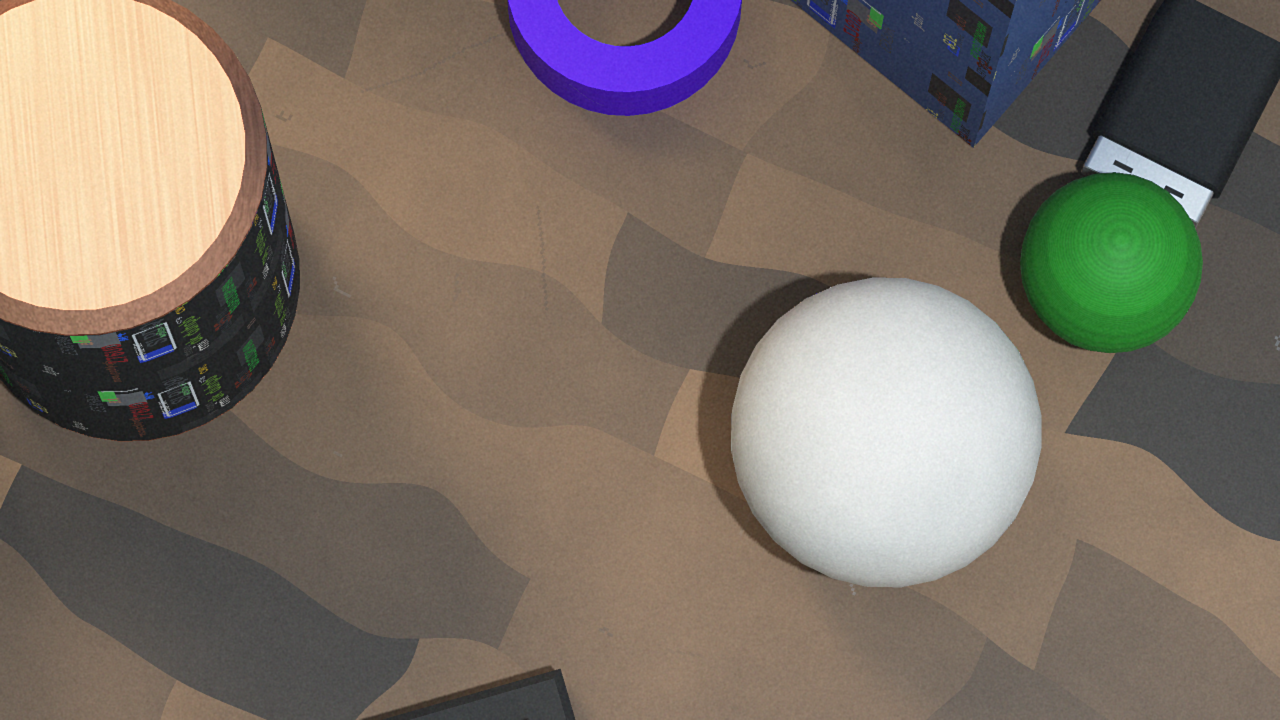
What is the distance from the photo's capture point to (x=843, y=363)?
3.115 ft

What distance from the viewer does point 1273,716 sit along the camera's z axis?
99.8 cm

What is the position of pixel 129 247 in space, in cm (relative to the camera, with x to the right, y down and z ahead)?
(-10.2, -2.2, 90.6)

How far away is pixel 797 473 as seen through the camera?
952mm

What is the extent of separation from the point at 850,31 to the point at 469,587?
15.1 cm

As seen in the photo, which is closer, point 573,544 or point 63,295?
point 63,295

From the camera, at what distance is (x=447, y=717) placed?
0.98 m

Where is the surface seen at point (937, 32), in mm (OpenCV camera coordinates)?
(64, -70, 974)

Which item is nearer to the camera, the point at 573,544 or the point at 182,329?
the point at 182,329

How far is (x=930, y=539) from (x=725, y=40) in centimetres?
13.1

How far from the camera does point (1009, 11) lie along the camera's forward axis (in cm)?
92.8

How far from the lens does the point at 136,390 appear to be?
95.8 cm

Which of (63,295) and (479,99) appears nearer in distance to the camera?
(63,295)

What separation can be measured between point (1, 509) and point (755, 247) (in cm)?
17.8

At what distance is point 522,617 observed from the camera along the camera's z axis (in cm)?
100.2

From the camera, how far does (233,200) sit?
0.91 metres

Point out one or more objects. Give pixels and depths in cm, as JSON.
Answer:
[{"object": "plug", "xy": [1187, 103], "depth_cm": 101.8}]

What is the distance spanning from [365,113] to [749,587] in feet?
0.45
